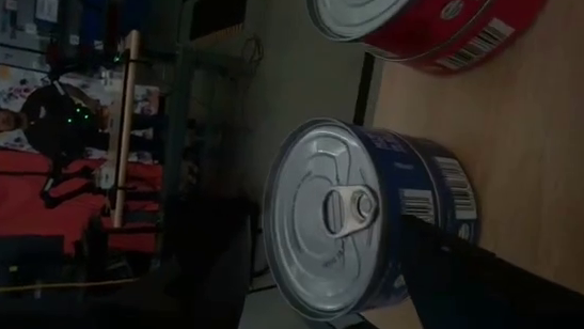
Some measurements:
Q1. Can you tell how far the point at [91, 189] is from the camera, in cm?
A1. 243.7 cm

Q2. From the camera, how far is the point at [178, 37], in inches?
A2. 145.8 in

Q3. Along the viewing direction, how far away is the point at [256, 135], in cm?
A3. 212.5 cm

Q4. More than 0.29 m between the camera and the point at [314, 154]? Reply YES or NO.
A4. NO

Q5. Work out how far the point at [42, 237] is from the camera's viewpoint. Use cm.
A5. 234.9 cm

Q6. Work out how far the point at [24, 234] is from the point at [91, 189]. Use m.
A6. 0.499 m

